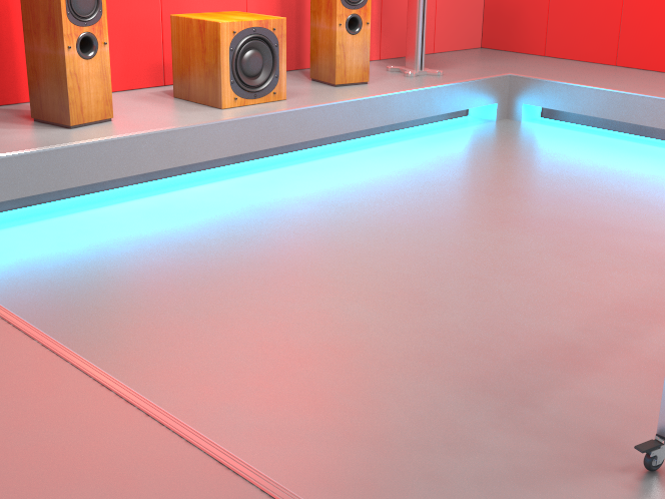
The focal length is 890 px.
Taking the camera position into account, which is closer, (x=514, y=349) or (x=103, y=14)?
(x=514, y=349)

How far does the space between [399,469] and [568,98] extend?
10.8 ft

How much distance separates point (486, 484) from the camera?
1.68 metres

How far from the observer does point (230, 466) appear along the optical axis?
129 centimetres

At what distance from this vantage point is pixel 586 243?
2.96 metres

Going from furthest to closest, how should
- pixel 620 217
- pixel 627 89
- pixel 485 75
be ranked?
pixel 485 75 > pixel 627 89 > pixel 620 217

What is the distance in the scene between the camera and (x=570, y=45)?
17.7 feet

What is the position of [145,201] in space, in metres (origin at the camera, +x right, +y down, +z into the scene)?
(-0.69, -0.18, 3.33)

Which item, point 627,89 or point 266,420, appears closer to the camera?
point 266,420

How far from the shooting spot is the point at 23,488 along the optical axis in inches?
49.0

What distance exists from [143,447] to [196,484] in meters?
0.13

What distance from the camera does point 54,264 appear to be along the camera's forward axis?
2726 mm

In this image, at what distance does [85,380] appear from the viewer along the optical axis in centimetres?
153

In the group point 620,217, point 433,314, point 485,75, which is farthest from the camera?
point 485,75

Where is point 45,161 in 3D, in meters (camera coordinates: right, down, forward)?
(-0.97, -0.30, 3.04)

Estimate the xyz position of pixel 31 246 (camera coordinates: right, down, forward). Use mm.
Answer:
(-951, -9, 2862)

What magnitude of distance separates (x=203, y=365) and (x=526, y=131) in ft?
9.67

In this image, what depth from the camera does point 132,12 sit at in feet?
13.1

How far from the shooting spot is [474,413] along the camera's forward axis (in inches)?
75.7

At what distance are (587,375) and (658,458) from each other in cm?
40

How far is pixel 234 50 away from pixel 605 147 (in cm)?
187

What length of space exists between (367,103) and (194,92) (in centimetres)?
79

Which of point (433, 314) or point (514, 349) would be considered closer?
point (514, 349)
